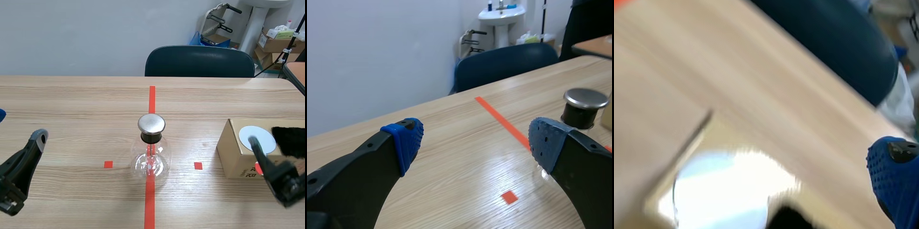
The nearer to the camera, of the paddle located at <724, 213> and the spot at <882, 46>, is the paddle located at <724, 213>.
Comparing the spot at <853, 82> with the spot at <740, 212>, the object at greater depth is the spot at <853, 82>.
The estimated depth of the spot at <800, 117> from the camera is 485 mm.
